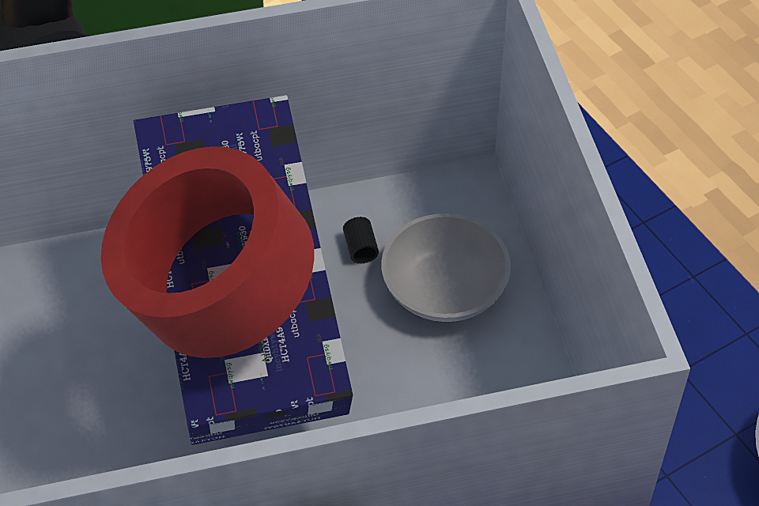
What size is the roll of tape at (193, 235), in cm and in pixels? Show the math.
Physical size ≈ 11.4 cm
Endpoints: (138, 180), (281, 324)
Size in pixels = √((281 - 138)² + (324 - 180)²) = 203 px
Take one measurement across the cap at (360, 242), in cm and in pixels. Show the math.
Physical size ≈ 3.1 cm
Endpoints: (354, 217), (366, 261)
Size in pixels = √((366 - 354)² + (261 - 217)²) = 46 px
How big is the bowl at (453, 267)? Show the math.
Physical size ≈ 8.2 cm
Endpoints: (382, 267), (510, 267)
Size in pixels = 510 - 382 = 128 px
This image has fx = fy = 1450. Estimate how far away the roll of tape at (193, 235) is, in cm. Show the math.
Distance from the camera = focal length × physical size / size in pixels = 1450 × 11.4 / 203 = 81.4 cm
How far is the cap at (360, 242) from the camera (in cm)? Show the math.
Distance from the camera = focal length × physical size / size in pixels = 1450 × 3.1 / 46 = 97.7 cm
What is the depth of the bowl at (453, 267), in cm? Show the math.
Distance from the camera = focal length × physical size / size in pixels = 1450 × 8.2 / 128 = 92.9 cm
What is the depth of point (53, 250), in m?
0.969
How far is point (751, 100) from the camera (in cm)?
205.9
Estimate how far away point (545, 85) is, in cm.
84.4
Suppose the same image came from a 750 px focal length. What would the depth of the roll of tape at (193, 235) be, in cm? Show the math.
Distance from the camera = focal length × physical size / size in pixels = 750 × 11.4 / 203 = 42.1 cm
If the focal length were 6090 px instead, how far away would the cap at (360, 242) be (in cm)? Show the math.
Distance from the camera = focal length × physical size / size in pixels = 6090 × 3.1 / 46 = 410.4 cm
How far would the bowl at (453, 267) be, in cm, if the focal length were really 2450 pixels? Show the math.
Distance from the camera = focal length × physical size / size in pixels = 2450 × 8.2 / 128 = 157.0 cm
